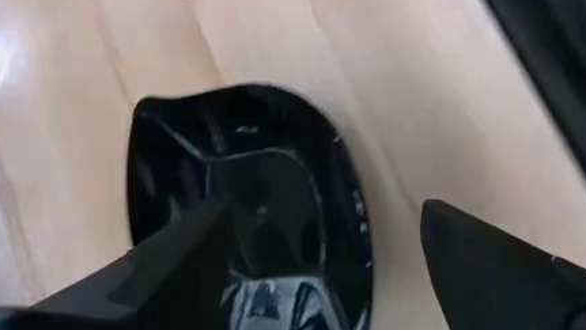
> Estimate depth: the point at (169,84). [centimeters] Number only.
18.3
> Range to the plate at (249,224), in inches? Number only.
6.2
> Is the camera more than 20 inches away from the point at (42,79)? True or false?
False
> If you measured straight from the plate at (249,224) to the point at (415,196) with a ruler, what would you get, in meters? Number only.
0.058
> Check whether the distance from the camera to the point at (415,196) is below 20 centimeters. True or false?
True
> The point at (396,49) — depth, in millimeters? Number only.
152
